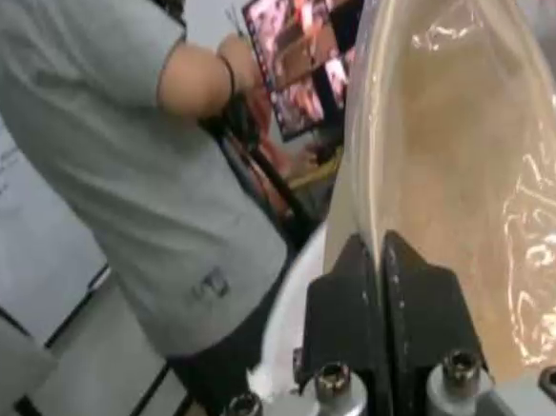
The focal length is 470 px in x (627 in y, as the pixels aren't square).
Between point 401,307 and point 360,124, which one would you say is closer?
point 401,307

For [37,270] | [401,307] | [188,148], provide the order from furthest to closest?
[37,270] → [188,148] → [401,307]

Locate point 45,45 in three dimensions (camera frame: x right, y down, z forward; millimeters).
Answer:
(-344, -182, 744)

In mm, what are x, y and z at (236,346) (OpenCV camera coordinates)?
(-77, 200, 890)

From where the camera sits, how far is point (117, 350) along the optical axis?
2.409 metres

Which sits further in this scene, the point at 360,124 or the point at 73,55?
the point at 73,55

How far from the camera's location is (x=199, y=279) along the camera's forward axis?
0.866 metres

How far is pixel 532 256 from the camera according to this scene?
0.189 metres

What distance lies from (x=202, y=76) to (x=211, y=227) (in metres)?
0.204

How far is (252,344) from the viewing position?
893mm

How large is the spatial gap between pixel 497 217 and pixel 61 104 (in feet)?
2.390

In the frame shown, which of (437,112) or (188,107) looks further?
(188,107)

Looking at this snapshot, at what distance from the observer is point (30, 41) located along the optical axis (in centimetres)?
74.0

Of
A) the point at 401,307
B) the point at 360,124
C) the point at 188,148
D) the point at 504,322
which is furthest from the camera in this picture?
the point at 188,148

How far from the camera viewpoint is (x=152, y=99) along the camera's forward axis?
2.527 feet

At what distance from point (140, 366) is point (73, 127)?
1.865m

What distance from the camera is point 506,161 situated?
0.648 feet

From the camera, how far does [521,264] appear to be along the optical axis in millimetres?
189

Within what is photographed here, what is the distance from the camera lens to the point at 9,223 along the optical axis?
6.590 ft

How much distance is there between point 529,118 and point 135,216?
28.83 inches

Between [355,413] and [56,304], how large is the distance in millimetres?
2266

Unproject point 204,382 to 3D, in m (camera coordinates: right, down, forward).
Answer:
(-0.142, 0.262, 0.933)

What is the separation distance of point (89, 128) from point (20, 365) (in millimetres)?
717
